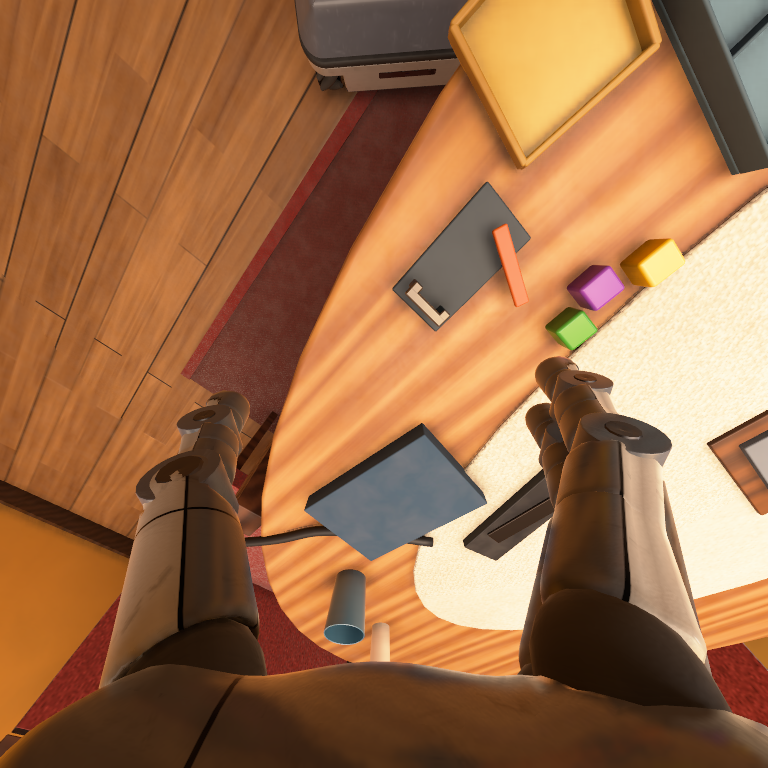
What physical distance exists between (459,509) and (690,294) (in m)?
0.375

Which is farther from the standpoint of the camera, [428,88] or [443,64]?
[428,88]

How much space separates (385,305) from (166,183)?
1064 millimetres

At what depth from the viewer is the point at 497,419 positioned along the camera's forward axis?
1.218 feet

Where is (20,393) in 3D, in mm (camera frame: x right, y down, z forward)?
(-1653, 43, 1232)

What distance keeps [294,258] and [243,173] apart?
0.280 m

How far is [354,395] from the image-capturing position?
35.9cm

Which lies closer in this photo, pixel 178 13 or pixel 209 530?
pixel 209 530

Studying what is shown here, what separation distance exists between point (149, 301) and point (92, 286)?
0.205 m

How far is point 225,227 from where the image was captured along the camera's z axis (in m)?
0.926

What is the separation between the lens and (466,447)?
0.393 meters

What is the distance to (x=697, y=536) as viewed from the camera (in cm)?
45.4

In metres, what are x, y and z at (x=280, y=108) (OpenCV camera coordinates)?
(-0.302, -0.804, 0.791)

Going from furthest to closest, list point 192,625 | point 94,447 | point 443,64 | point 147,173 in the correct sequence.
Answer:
point 94,447 → point 147,173 → point 443,64 → point 192,625

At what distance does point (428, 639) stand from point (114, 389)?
1545mm

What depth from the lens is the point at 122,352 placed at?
1.134 metres

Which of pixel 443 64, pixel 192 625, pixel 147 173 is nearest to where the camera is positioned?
pixel 192 625

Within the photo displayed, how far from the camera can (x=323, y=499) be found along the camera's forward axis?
1.332 feet

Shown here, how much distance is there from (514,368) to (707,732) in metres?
0.347

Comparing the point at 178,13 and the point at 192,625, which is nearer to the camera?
the point at 192,625

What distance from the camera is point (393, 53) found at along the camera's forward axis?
0.610 meters

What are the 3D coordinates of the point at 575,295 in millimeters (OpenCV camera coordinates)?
(204, -94, 289)

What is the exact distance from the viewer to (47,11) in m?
0.716
